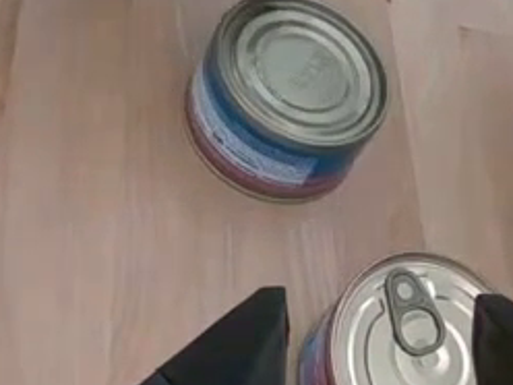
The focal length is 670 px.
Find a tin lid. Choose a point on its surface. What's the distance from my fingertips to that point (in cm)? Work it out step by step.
Where the fingertips would meet: at (388, 315), depth ≈ 10.9 cm
Tin lid: at (300, 63), depth ≈ 28.2 cm
Forward = object depth - fingertip depth = 28.2 - 10.9 = 17.3 cm
Right of the fingertips ≈ -2.0 cm
Down from the fingertips ≈ -7.7 cm
Straight-line distance = √(forward² + right² + down²) = √(17.3² + (-2.0)² + (-7.7)²) = 19.0 cm
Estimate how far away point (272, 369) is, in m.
0.08
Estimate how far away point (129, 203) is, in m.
0.27
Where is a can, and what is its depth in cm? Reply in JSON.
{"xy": [387, 381], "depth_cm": 23.5}
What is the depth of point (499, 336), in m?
0.09
